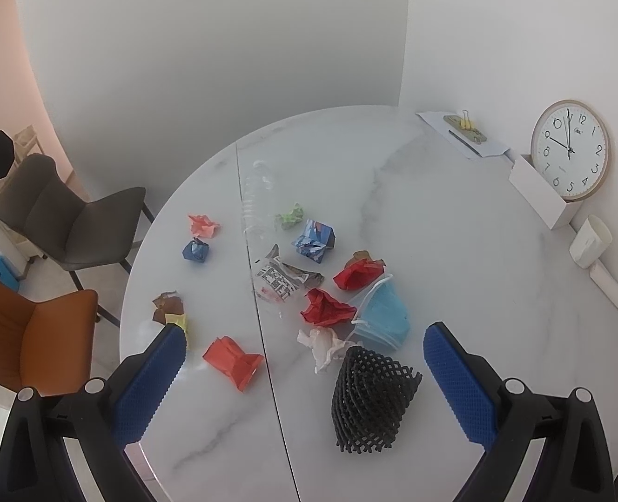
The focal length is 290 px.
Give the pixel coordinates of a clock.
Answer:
(570, 150)

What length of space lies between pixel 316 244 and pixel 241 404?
0.876 feet

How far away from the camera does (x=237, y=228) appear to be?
0.527 metres

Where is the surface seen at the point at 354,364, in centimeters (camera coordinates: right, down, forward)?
(5.3, 13.2, 31.3)

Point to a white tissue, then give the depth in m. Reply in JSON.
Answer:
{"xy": [321, 346], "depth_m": 0.345}

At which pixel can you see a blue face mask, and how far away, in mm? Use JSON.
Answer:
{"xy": [384, 318], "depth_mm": 358}

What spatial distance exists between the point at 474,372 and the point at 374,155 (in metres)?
0.669

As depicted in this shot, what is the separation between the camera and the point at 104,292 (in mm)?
1315

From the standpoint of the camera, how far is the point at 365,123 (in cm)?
78.8

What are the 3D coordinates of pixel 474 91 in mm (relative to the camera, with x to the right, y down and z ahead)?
(567, -536, 746)

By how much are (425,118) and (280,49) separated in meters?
0.628

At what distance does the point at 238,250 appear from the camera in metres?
0.494

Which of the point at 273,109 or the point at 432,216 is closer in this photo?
the point at 432,216

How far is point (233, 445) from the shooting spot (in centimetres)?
29.4

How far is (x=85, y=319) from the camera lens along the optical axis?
28.19 inches

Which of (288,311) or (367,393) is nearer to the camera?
(367,393)

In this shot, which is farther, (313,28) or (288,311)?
(313,28)

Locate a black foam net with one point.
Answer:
(372,399)

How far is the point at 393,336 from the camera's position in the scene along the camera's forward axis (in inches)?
14.07

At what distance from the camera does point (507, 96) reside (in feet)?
2.005

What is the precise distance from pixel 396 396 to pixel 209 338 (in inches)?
10.60
